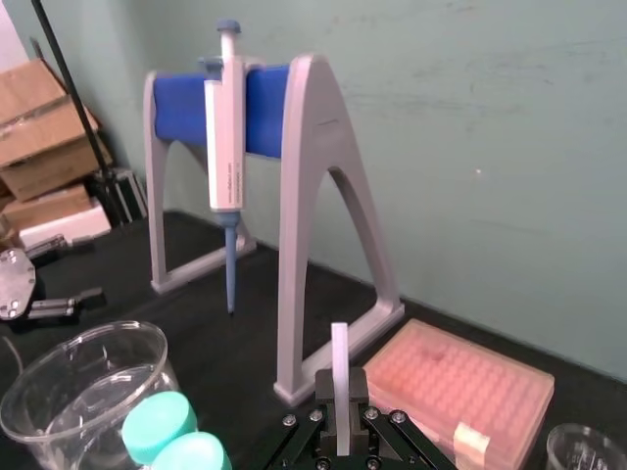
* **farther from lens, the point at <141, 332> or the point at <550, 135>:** The point at <550, 135>.
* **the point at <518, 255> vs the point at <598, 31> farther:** The point at <518, 255>.
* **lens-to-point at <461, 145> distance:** 0.61 m.
